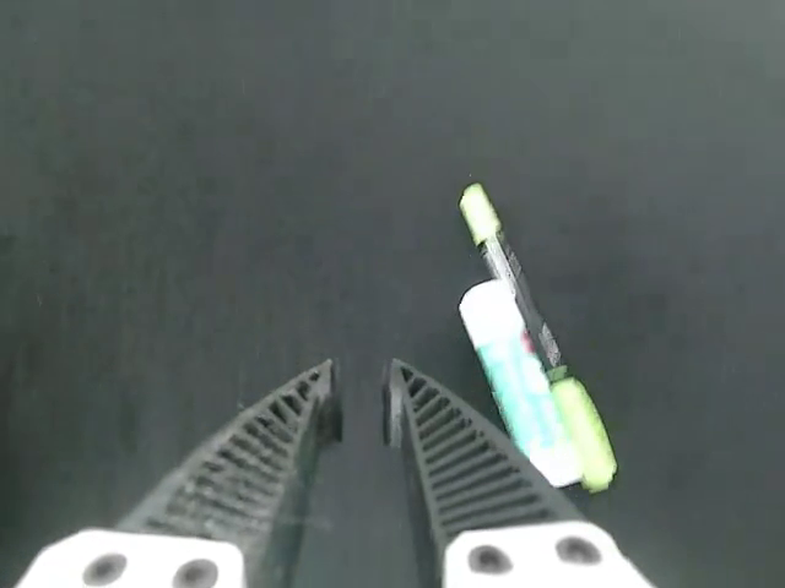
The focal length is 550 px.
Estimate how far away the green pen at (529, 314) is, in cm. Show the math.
True size ≈ 14.1 cm
Endpoints: (472, 185), (607, 487)
Size in the image = √((607 − 472)² + (487 − 185)²) = 331 px
Depth = focal length × true size ÷ size in the image = 550 × 14.1 ÷ 331 = 23.4 cm
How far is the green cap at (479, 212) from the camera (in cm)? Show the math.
True size ≈ 1.3 cm
Endpoints: (465, 218), (492, 207)
Size in the image = √((492 − 465)² + (218 − 207)²) = 29 px
Depth = focal length × true size ÷ size in the image = 550 × 1.3 ÷ 29 = 24.7 cm
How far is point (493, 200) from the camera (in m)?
0.267
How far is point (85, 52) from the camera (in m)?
0.282
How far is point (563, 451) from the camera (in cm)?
21.1
